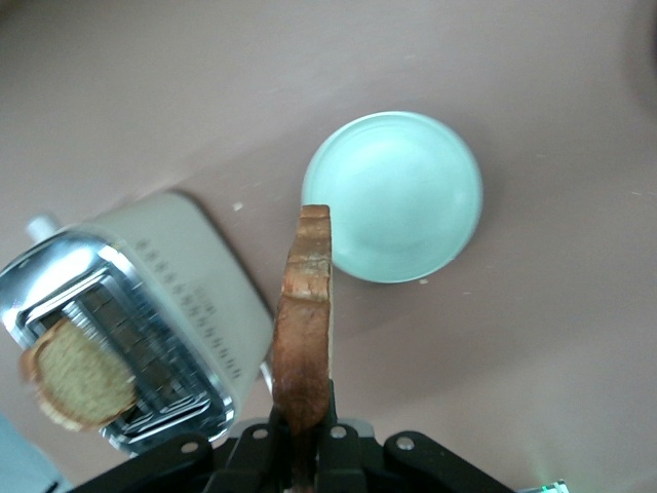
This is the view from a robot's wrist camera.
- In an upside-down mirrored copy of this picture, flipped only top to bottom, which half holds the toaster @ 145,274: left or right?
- left
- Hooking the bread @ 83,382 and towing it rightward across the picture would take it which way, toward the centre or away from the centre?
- toward the centre
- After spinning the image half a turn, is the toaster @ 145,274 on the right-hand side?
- yes
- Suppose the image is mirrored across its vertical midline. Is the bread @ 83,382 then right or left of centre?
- right
